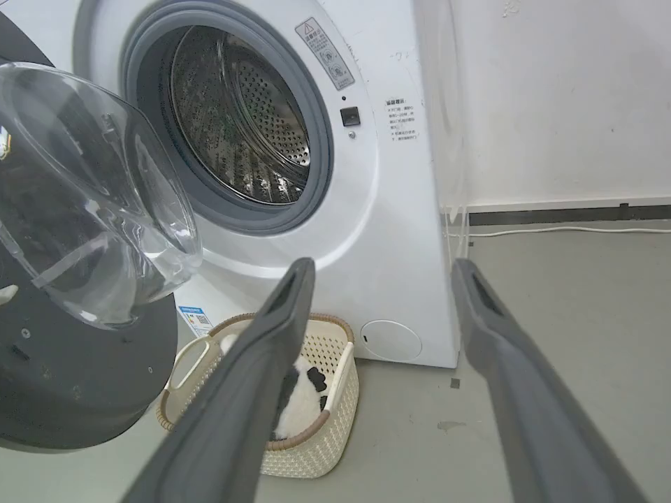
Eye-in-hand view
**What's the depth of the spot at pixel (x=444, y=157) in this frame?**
19in

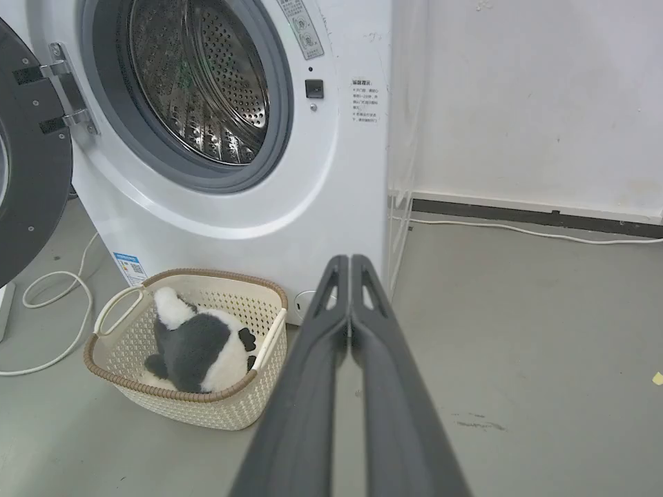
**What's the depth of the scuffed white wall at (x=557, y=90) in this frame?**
30in

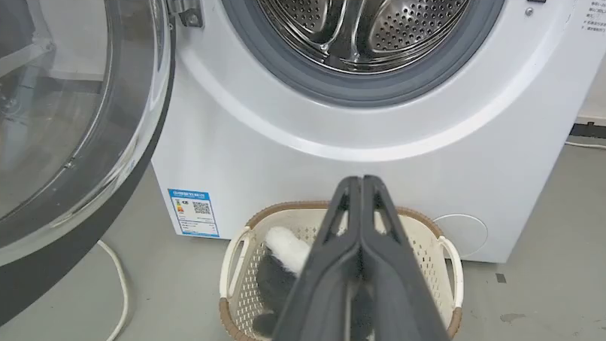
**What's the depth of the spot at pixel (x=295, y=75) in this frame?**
20in

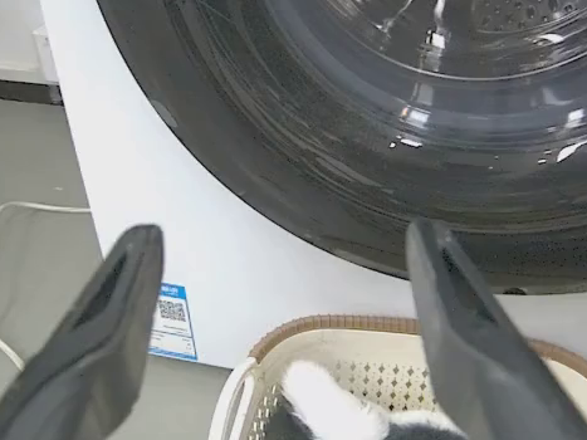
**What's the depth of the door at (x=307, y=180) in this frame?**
17in

